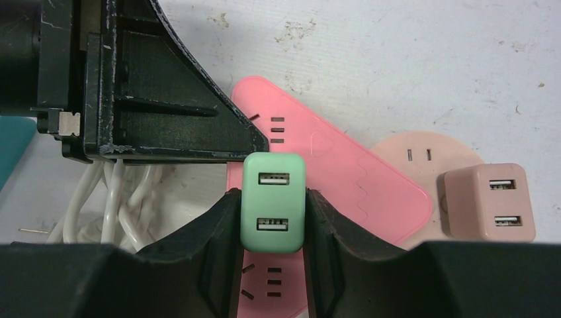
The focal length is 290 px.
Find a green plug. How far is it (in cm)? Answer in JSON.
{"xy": [273, 183], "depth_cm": 11.4}
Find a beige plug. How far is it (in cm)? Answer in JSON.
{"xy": [487, 193], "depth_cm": 15.2}
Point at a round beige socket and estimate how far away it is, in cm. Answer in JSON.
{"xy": [425, 154], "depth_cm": 19.4}
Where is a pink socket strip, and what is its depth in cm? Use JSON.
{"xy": [376, 197], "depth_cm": 16.0}
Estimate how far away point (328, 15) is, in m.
0.250
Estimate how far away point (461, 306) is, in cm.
3.0
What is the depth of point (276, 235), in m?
0.111
